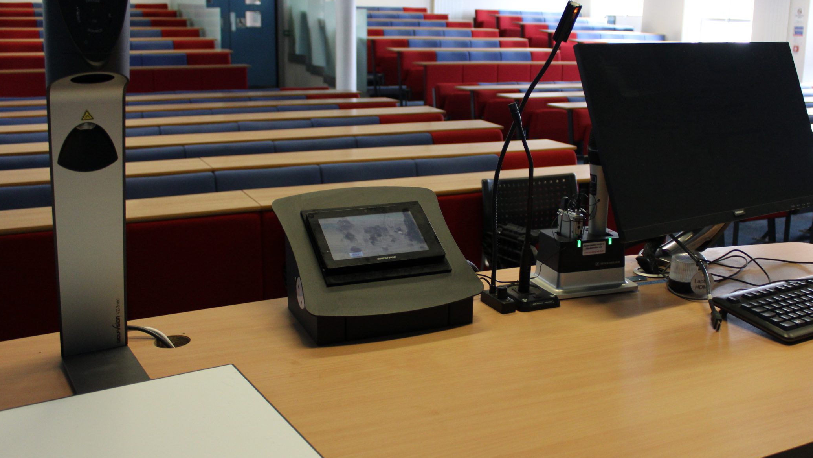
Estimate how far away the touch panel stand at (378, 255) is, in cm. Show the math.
Edges: (288, 308), (479, 279)
Physical size ≈ 34.2 cm
Apparent size = √((479 - 288)² + (308 - 279)²) = 193 px
Focal length ≈ 740 px
Depth = focal length · physical size / apparent size = 740 · 34.2 / 193 = 131.1 cm
